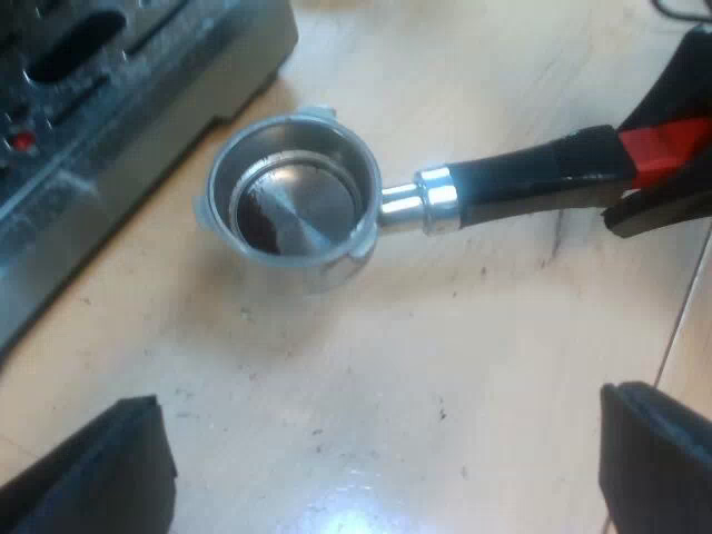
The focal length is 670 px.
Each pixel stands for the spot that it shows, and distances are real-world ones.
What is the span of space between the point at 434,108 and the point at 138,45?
0.535 ft

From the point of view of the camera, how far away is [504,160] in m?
0.260

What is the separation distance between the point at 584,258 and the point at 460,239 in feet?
0.216

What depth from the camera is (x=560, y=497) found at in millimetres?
288

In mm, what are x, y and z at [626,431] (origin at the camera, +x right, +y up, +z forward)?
(42, -23, 108)

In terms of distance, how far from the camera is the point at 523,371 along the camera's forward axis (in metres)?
0.314

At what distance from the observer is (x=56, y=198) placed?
26.9 centimetres

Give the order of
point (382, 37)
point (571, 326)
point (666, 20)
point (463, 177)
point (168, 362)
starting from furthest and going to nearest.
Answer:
point (666, 20) > point (382, 37) > point (571, 326) > point (168, 362) > point (463, 177)

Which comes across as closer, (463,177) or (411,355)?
(463,177)

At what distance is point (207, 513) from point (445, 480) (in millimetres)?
97

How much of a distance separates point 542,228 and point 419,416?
0.127 m

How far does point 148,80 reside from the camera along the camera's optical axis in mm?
297

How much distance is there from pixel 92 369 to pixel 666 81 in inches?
10.33

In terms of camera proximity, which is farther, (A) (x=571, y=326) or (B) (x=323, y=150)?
(A) (x=571, y=326)

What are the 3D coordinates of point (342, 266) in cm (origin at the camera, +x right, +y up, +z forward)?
(-0.8, 0.6, 24.5)

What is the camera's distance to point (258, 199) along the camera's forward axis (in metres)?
0.262

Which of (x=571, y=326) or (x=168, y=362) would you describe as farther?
(x=571, y=326)

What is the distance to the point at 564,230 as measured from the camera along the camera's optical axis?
1.173 feet

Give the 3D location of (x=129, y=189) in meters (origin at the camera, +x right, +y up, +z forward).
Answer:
(-0.106, 0.043, 0.306)

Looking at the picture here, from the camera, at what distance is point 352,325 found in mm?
313

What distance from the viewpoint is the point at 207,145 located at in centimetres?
35.1

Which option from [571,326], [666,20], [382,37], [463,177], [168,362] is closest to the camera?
[463,177]

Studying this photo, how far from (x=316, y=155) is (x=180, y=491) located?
14.2 centimetres
